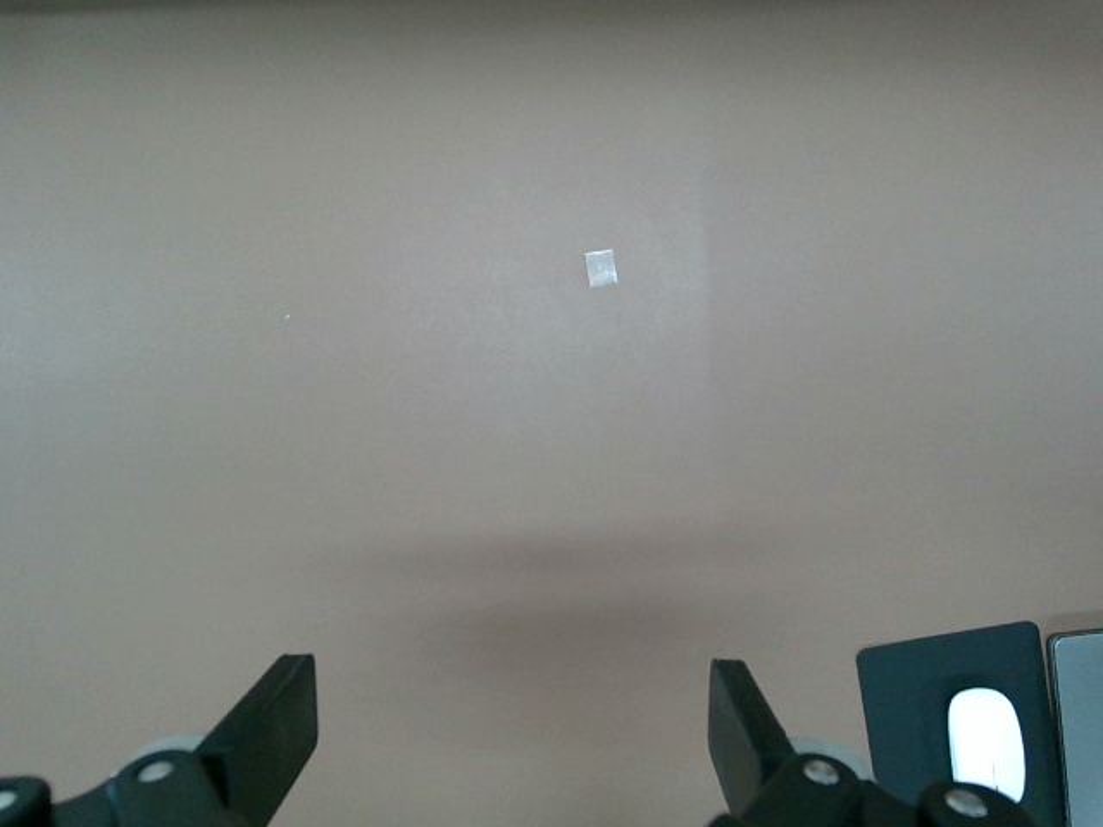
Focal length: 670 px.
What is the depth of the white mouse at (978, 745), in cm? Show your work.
Real size ≈ 6.0 cm
Endpoints: (950, 745), (1022, 745)
Apparent size = 1022 - 950 = 72 px
Distance = focal length × real size / apparent size = 670 × 6.0 / 72 = 55.8 cm
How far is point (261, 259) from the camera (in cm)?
58.7
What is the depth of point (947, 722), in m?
0.588
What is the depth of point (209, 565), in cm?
60.2
